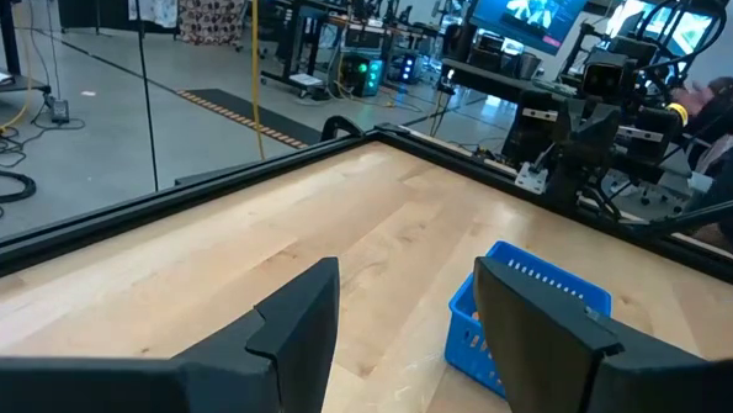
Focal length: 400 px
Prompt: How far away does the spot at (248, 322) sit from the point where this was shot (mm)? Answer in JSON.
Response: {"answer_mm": 68}

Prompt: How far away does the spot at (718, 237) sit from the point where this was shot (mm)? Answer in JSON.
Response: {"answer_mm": 710}

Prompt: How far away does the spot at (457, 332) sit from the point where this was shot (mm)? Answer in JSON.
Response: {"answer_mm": 293}

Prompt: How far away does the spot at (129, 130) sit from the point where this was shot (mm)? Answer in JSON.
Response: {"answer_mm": 2594}

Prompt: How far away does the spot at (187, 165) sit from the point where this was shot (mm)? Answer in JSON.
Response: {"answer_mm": 2362}

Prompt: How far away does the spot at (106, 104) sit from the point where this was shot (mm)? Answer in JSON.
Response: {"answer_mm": 2881}

